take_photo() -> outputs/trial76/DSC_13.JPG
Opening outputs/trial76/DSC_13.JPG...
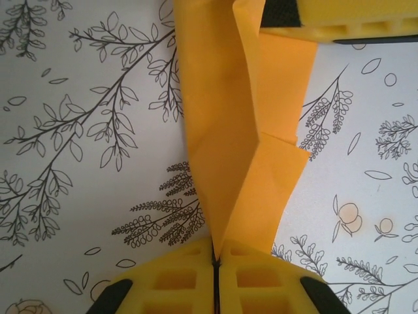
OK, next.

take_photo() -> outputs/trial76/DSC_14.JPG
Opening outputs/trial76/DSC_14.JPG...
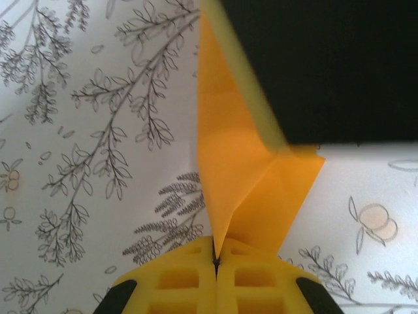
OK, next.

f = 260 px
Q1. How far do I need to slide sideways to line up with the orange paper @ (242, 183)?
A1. The side offset from the fingertips to the orange paper @ (242, 183) works out to 0.9 centimeters to the right.

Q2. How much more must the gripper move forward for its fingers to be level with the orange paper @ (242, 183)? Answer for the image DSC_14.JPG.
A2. The orange paper @ (242, 183) lies ahead of the gripper tips, along the gripper axis, by 1.0 centimeters.

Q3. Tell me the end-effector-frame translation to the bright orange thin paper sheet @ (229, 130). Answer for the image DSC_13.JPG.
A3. Getting the fingertips onto the bright orange thin paper sheet @ (229, 130) requires moving 0.5 centimeters to the right, 3.9 centimeters up and 1.9 centimeters forward.

